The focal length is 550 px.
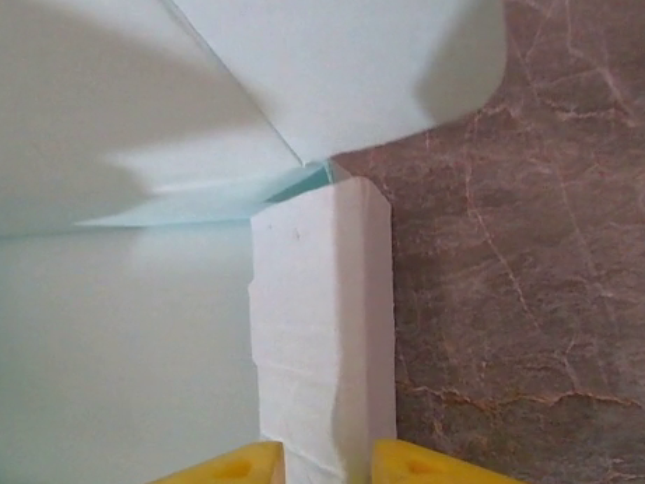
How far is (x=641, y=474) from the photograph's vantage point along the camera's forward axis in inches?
4.48

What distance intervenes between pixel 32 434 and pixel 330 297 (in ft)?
0.428

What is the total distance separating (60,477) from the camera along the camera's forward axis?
17.1cm

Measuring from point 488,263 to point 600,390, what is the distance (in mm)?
37

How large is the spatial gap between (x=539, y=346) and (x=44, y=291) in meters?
0.150

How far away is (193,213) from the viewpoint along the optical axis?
5.87 inches

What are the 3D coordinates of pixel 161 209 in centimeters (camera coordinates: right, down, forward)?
(-4.3, -0.9, 14.6)

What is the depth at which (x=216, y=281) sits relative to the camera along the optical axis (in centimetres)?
15.3

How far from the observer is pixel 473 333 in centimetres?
12.8

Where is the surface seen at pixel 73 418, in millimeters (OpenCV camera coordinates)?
(-78, 56, 170)

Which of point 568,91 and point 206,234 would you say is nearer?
point 568,91

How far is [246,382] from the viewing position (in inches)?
5.79

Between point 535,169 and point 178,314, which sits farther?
point 178,314

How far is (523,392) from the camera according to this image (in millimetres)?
123

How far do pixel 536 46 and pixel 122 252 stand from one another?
0.126 metres

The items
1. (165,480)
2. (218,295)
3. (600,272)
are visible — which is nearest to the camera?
(165,480)

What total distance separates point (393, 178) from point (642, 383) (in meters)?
0.072

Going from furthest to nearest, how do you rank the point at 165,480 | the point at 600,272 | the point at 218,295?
the point at 218,295 > the point at 600,272 > the point at 165,480

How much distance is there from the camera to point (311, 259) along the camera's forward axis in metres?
0.111

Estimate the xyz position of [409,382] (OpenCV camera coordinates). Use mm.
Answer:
(21, 35, 133)

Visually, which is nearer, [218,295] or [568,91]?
[568,91]

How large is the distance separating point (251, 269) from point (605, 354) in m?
0.088

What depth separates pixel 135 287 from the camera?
163 mm
